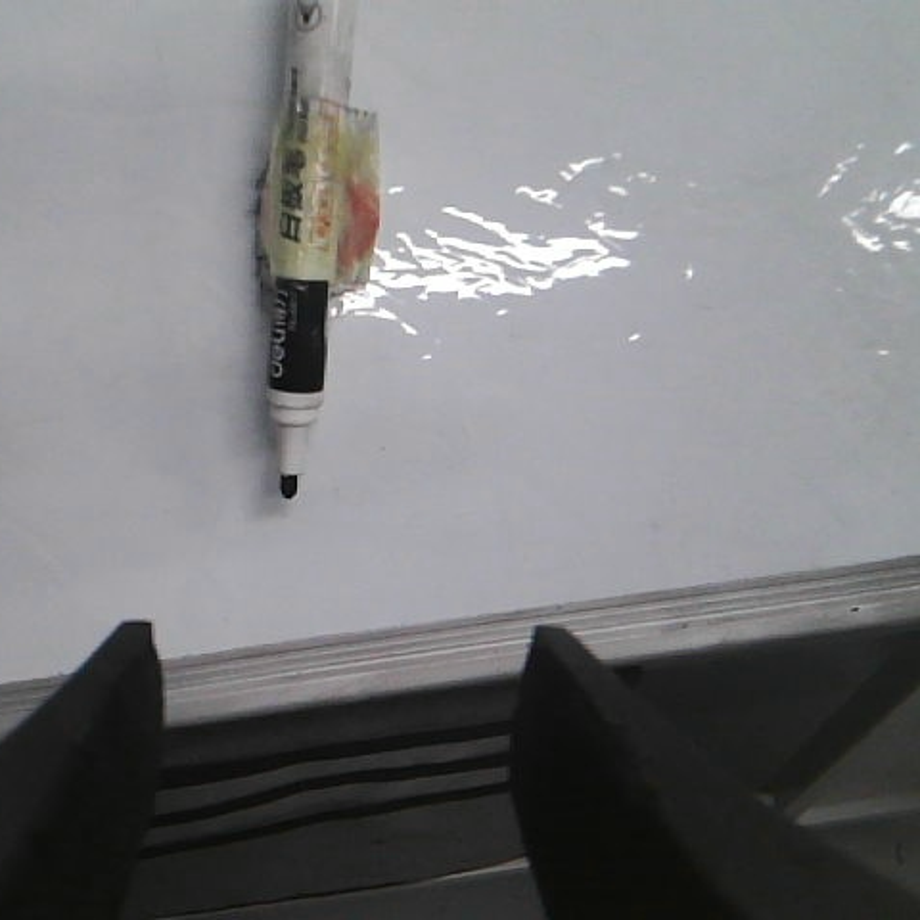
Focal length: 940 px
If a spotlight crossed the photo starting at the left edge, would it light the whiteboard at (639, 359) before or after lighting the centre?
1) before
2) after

2) after

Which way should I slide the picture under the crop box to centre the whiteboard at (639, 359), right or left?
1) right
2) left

2) left

